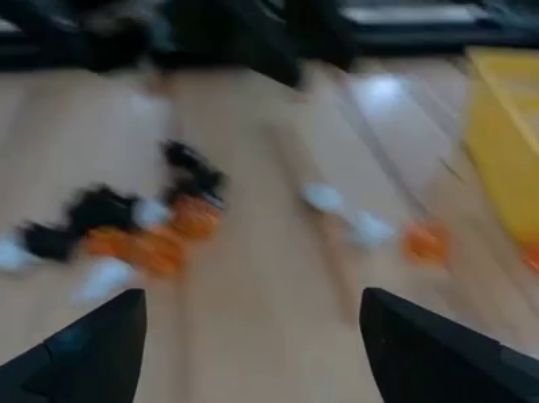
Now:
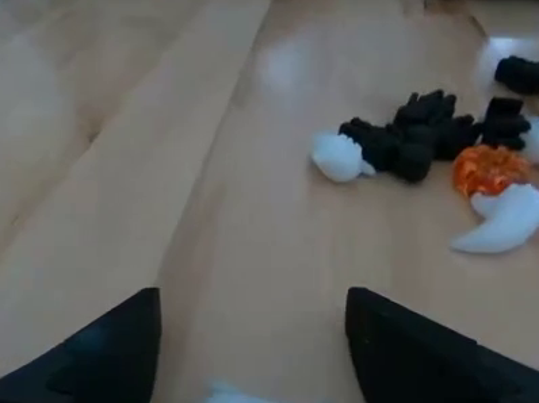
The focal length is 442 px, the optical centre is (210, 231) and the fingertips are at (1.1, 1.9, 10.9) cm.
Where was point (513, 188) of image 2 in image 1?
[103, 260]
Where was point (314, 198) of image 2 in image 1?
out of view
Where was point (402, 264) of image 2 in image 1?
[31, 323]
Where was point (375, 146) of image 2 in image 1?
[34, 243]
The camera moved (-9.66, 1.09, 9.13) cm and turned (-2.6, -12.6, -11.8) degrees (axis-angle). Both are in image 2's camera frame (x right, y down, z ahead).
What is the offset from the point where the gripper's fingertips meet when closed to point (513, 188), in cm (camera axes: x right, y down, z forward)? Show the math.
Same point in image 1: (103, 260)
Lens distortion: small
With the camera's turn undone = (103, 260) rotated by (2.6, 12.6, 11.8) degrees = (200, 227)
Shift in x = 200 − 513 = -313 px
Pixels from centre = 200 − 210 = -10 px
Depth = (focal length × move right − pixels from centre × move ahead) / shift = (442 × (-9.66) − (-10) × 9.13) / (-313) = (-4269.72 − (-91.3)) / (-313) = -4178.42 / (-313) = 13.3 cm
Right of the camera = (x − centre x) × depth / focal length = (513 − 210) × 13.3 / 442 = 9.1 cm
Down from the camera = (y − centre y) × depth / focal length = (188 − 231) × 13.3 / 442 = -1.3 cm
From the fingertips = (right, down, depth) − fingertips = (9.1, -1.3, 13.3) − (1.1, 1.9, 10.9) = (8.0, -3.2, 2.4) cm
Would closing now pinch that exact spot? no
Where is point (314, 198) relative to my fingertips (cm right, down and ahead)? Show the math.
Same point in image 1: out of view, so can't triangulate
Depth by eye ≈ 14.6 cm
Right of the camera = (x − centre x) × depth / focal length = (314 − 210) × 14.6 / 442 = 3.4 cm
Down from the camera = (y − centre y) × depth / focal length = (198 − 231) × 14.6 / 442 = -1.1 cm
From the fingertips = (right, down, depth) − fingertips = (3.4, -1.1, 14.6) − (1.1, 1.9, 10.9) = (2.3, -3.0, 3.7) cm
Would closing now pinch that exact spot? no
